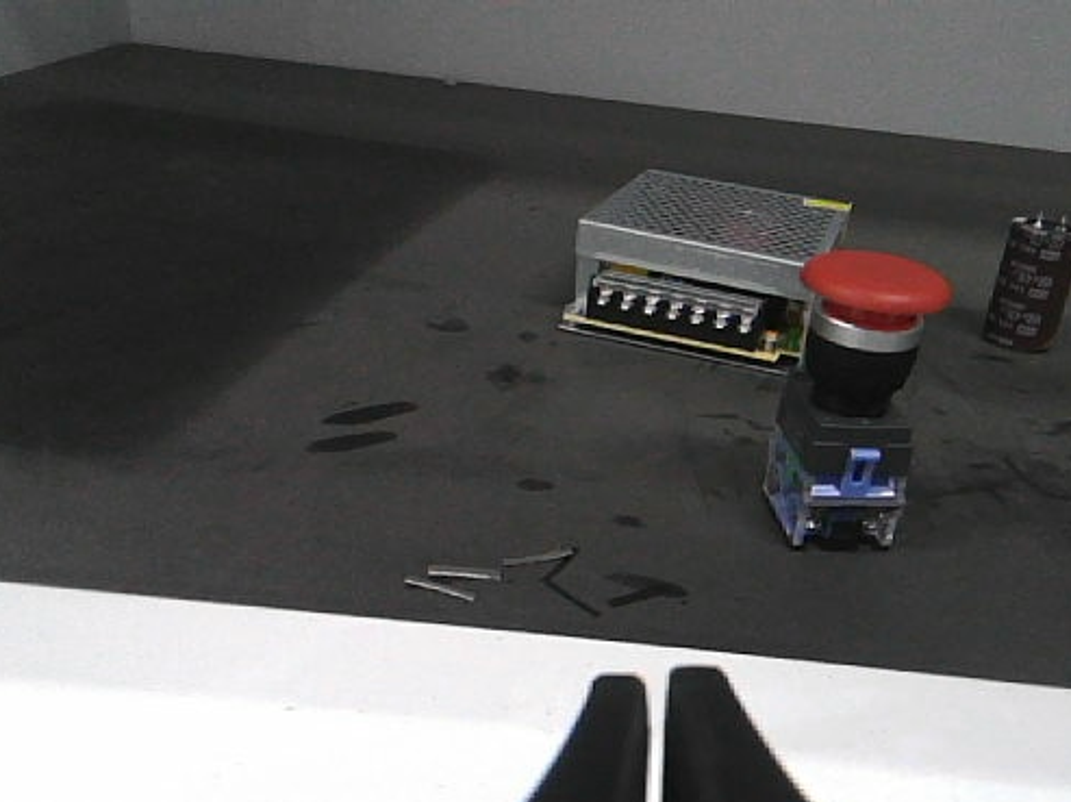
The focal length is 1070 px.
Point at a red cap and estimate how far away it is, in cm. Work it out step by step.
Location: (878, 292)
Endpoints: (801, 275), (946, 304)
Size in the image = √((946 − 801)² + (304 − 275)²) = 148 px
Actual size ≈ 3.7 cm
Depth = focal length × actual size / size in the image = 1070 × 3.7 / 148 = 26.8 cm
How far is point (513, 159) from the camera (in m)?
0.671
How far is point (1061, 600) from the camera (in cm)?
29.3
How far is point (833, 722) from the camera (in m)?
0.205
